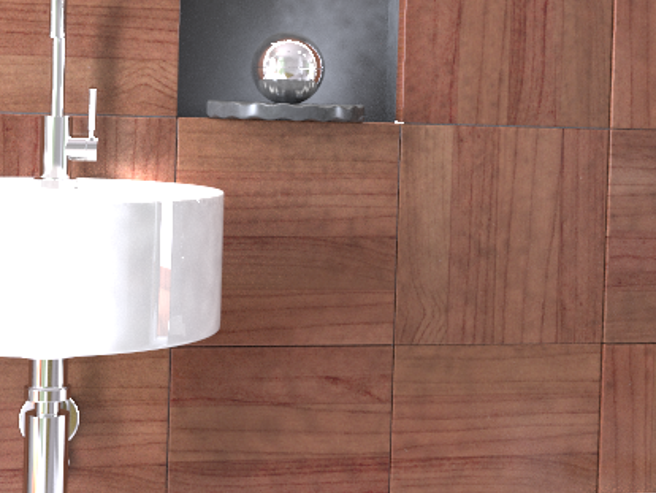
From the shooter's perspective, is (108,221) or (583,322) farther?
(583,322)

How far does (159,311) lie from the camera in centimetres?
159

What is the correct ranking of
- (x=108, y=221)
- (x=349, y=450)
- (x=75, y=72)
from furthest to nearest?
(x=349, y=450), (x=75, y=72), (x=108, y=221)

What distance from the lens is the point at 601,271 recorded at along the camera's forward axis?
2072 millimetres

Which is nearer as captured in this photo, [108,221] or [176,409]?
[108,221]

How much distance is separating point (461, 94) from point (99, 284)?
69 cm

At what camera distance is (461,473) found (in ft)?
6.79

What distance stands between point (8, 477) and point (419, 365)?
23.0 inches

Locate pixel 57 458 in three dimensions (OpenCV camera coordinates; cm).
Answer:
(-33, 26, 179)

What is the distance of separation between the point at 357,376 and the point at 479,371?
18 cm

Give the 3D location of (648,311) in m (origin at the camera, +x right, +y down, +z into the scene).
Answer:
(0.48, 0.10, 2.09)

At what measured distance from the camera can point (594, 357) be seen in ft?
6.84

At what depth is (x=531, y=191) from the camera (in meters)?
2.04

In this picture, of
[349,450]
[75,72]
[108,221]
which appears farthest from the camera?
[349,450]

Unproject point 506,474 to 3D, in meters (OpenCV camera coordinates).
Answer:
(0.26, 0.33, 2.08)

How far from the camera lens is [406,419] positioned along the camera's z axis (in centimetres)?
204

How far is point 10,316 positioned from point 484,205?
0.77m

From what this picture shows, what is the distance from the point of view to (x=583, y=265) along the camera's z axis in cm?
207

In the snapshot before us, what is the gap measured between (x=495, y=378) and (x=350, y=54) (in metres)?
0.52

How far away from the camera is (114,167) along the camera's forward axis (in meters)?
1.93

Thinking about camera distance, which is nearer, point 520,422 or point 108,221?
point 108,221

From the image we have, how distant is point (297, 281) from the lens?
1.99 metres

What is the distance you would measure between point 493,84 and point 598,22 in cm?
18
